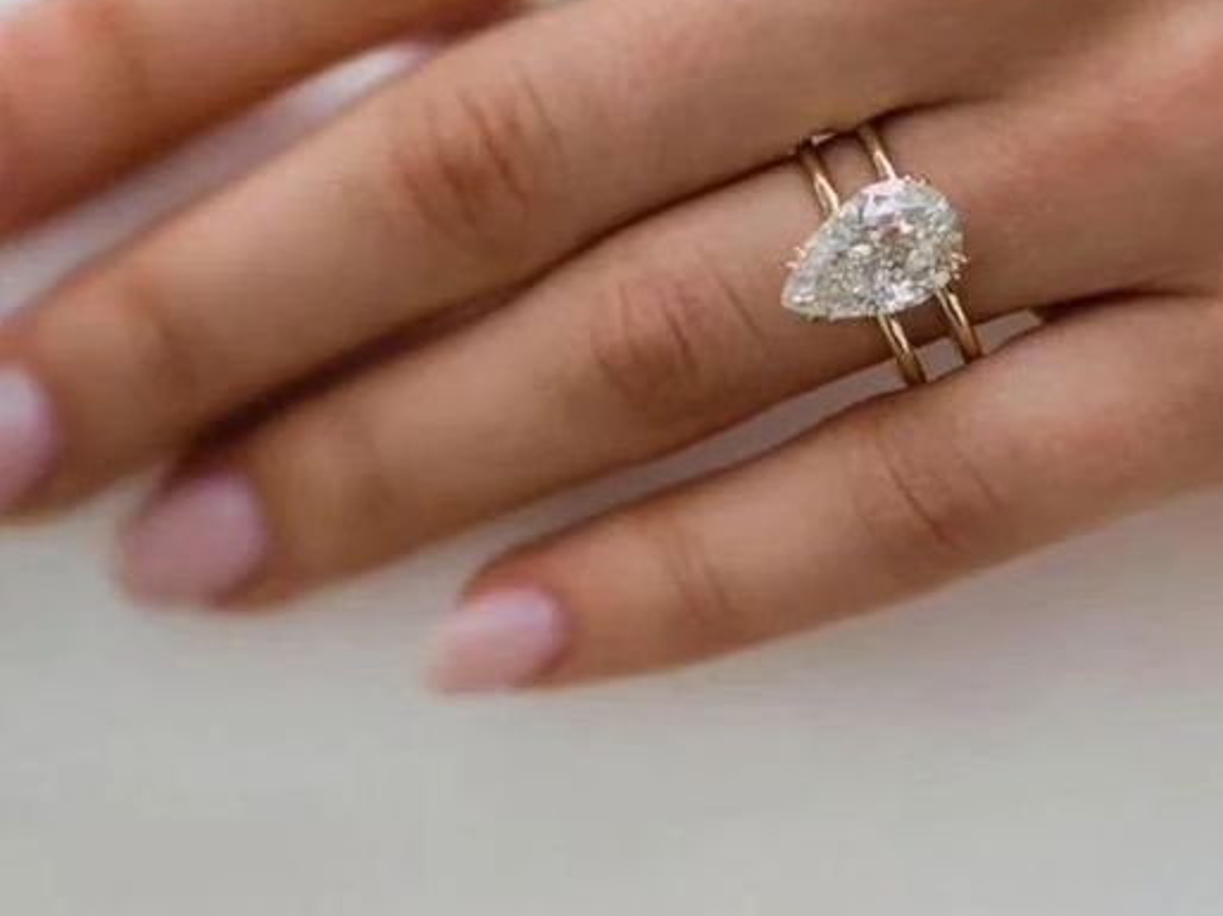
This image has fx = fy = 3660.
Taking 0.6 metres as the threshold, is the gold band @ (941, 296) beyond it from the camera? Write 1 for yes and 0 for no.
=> 0
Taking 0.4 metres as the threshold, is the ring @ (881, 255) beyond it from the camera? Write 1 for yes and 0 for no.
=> 0
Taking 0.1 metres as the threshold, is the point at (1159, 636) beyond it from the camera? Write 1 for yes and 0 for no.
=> 1
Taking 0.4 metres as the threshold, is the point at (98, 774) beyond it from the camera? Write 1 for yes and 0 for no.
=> 0
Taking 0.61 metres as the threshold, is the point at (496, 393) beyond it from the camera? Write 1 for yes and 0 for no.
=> 0
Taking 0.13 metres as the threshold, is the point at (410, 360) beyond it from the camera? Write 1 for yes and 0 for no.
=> 1
